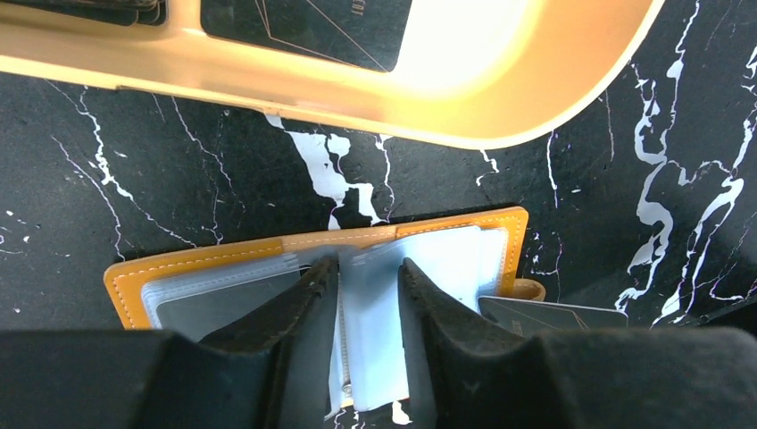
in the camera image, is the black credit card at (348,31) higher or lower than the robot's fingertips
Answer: The black credit card at (348,31) is higher in the camera image.
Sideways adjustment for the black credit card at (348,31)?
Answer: For the black credit card at (348,31): 4 mm left.
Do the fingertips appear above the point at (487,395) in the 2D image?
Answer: Yes.
